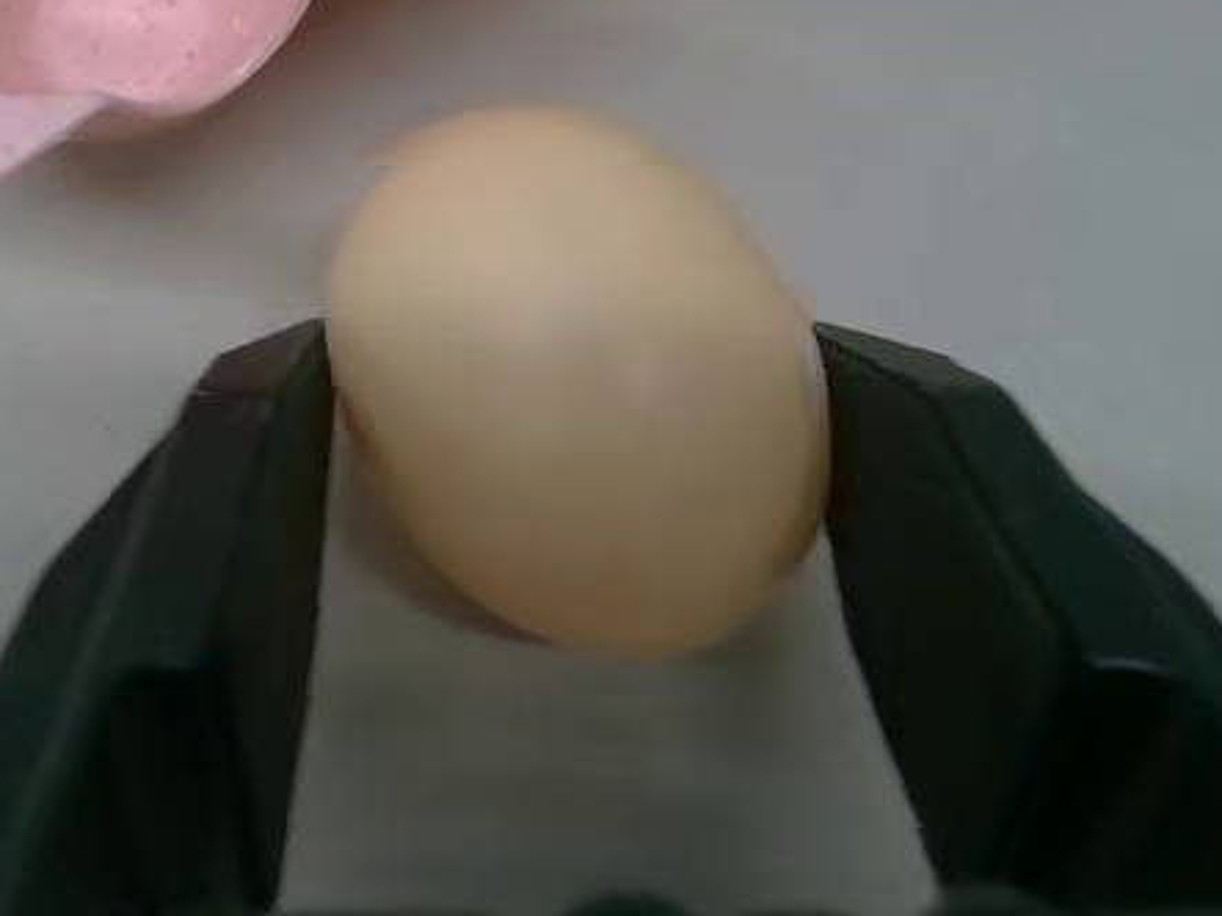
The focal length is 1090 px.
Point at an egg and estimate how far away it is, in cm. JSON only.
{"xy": [583, 382], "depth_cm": 8.2}
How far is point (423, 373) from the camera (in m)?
0.087
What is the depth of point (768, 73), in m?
0.133
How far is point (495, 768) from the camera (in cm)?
8.8
